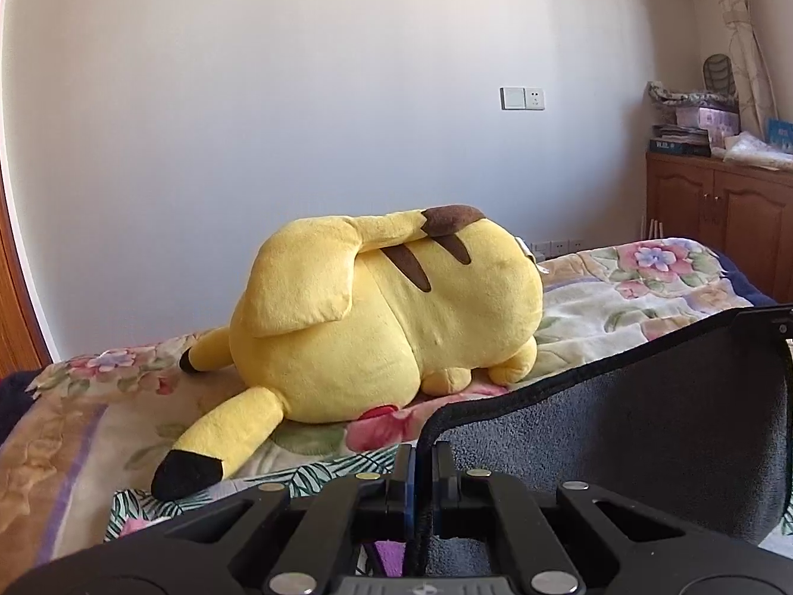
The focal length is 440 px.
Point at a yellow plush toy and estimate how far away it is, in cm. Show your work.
Pixel: (355, 316)
Edge pixels: (290, 223), (357, 417)
Apparent size = √((357 - 290)² + (417 - 223)²) = 205 px
Actual size ≈ 22.5 cm
Depth = focal length × actual size / apparent size = 440 × 22.5 / 205 = 48.3 cm
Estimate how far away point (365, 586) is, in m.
0.06
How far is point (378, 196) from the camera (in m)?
1.42
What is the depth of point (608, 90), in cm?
141.4
